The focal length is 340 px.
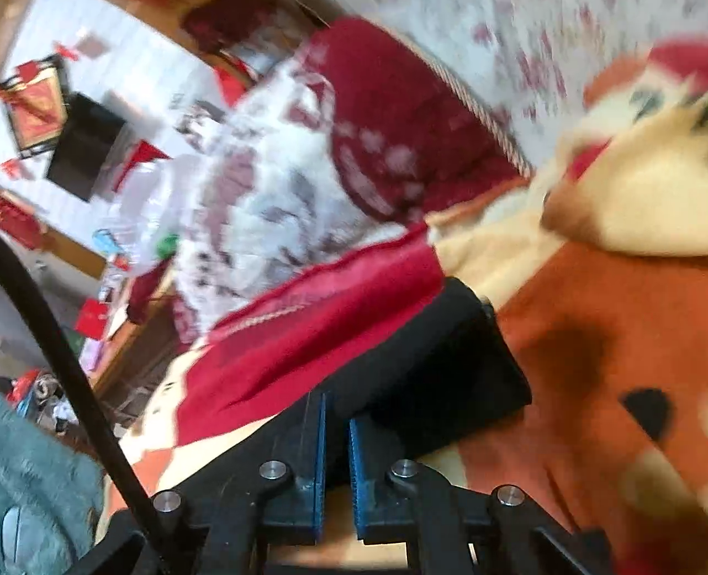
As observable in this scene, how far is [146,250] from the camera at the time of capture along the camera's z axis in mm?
699

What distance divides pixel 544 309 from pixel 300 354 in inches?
7.34

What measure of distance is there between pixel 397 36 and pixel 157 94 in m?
1.822

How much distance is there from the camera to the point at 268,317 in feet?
1.063

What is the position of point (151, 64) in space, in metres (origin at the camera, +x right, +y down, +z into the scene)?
(-1.062, -1.255, 1.323)

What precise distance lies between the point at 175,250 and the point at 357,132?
2.066 ft

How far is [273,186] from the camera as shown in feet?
1.143

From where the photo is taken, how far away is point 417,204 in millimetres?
303

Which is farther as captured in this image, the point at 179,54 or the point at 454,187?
the point at 179,54

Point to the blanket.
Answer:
[630,338]

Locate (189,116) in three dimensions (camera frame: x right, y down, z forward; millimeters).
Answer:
(-909, -1000, 1613)

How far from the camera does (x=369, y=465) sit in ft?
0.269

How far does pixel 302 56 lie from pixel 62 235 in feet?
8.747

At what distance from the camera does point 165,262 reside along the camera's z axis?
2.458 ft

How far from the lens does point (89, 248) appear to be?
2121 millimetres

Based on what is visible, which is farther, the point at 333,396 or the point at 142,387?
the point at 142,387

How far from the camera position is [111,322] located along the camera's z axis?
1222 millimetres
